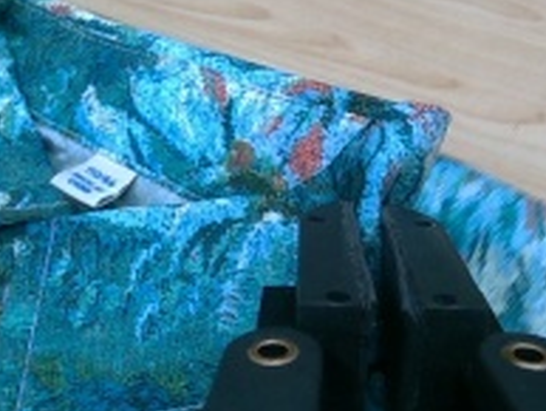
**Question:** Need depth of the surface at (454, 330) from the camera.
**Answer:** 7.2 cm

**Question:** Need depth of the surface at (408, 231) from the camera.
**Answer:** 9.3 cm

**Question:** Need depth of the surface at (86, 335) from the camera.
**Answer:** 9.4 cm

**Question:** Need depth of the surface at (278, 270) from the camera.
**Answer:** 9.8 cm

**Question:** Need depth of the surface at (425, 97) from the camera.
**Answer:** 22.0 cm

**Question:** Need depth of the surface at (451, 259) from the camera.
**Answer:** 8.5 cm

